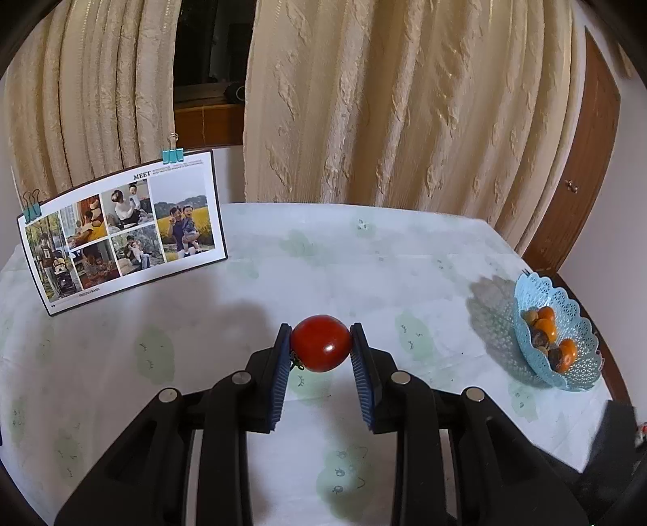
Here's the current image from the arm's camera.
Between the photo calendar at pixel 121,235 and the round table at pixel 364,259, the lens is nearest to the photo calendar.
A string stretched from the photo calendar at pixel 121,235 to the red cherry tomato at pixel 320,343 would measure 28 centimetres.
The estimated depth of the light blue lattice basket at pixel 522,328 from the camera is 22 centimetres.
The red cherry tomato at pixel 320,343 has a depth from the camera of 11 centimetres.
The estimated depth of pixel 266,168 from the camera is 59 centimetres.
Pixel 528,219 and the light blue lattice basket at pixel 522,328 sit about 88 centimetres from each other.
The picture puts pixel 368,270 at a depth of 34 centimetres.
